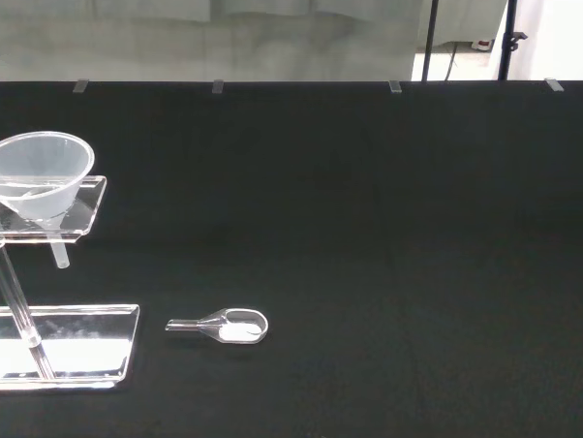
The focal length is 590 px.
Distance of point 531,5 from the lens?
Answer:
53.9 inches.
Is point 560,420 out past 47 inches from the camera?
Answer:
Nope.
Find the funnel. Give the pixel, then the depth in inches.
Answer:
35,174, 20.2 inches
